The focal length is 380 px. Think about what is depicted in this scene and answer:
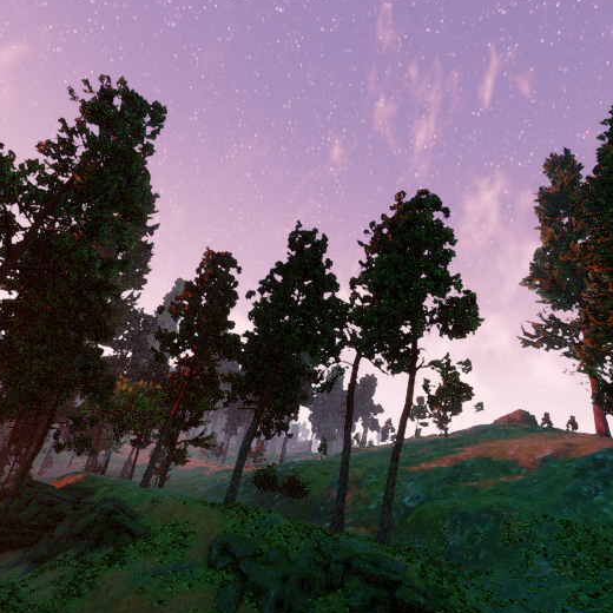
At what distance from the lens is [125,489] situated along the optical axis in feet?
128

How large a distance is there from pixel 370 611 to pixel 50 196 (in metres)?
52.6

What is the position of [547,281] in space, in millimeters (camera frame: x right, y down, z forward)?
(49262, -5047, 75143)

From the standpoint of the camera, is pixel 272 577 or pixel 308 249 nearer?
pixel 272 577

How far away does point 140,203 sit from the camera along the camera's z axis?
48083 mm

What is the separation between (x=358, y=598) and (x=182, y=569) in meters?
11.8

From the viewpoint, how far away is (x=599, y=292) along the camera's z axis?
5888 centimetres

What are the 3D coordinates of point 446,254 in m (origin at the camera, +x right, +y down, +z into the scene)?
(13.22, -4.88, 35.15)

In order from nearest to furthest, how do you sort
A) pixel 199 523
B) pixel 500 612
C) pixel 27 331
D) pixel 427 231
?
pixel 500 612 < pixel 199 523 < pixel 427 231 < pixel 27 331

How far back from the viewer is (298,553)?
2570 cm

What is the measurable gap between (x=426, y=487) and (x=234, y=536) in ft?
74.6

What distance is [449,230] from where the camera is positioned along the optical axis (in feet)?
121

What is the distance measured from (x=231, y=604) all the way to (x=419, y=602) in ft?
36.3

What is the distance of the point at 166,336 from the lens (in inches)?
1717

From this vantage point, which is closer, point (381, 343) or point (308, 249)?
point (381, 343)

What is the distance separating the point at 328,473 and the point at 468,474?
1973 cm

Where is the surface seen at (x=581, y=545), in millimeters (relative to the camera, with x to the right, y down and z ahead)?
(19588, 16991, 25594)

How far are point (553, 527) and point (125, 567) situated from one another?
103 feet

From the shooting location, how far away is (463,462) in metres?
45.5

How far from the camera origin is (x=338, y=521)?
33.4 m

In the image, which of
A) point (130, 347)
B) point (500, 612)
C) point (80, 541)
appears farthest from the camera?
point (130, 347)

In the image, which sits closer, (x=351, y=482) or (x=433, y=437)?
(x=351, y=482)

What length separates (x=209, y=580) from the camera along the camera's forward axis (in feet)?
78.7
